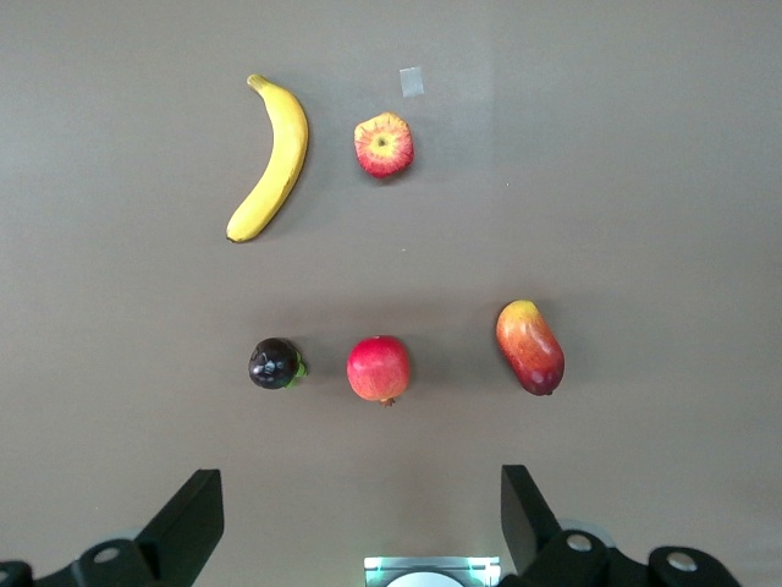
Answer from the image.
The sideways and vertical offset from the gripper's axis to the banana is 13 cm to the left and 16 cm up.
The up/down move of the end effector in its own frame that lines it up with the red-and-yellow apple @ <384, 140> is 20 cm up.
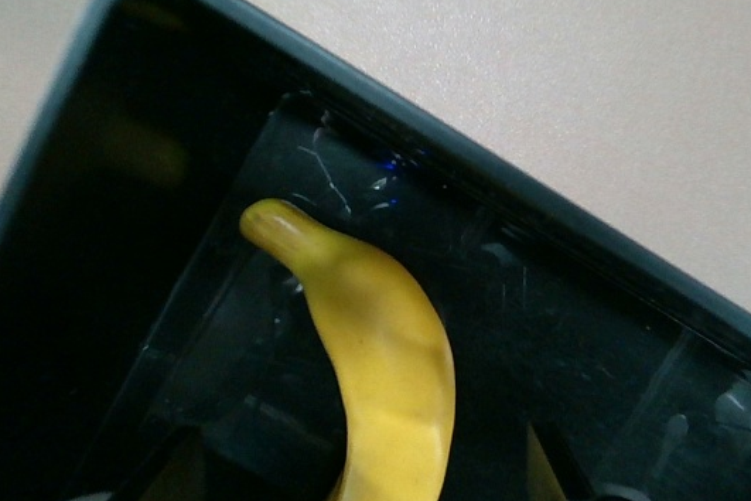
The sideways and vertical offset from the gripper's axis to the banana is 0 cm to the right and 3 cm up.
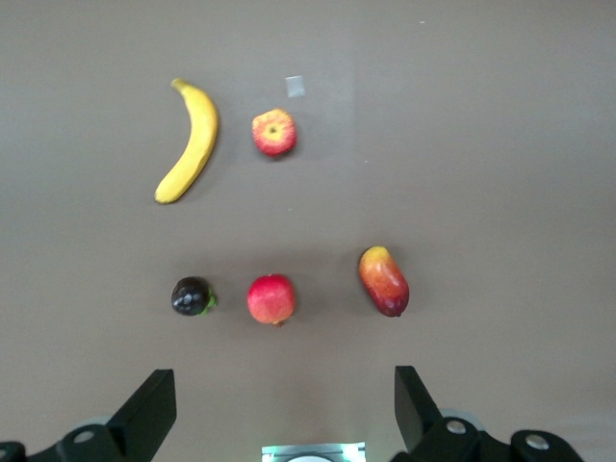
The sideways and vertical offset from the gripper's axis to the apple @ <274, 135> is 4 cm to the left and 17 cm up.
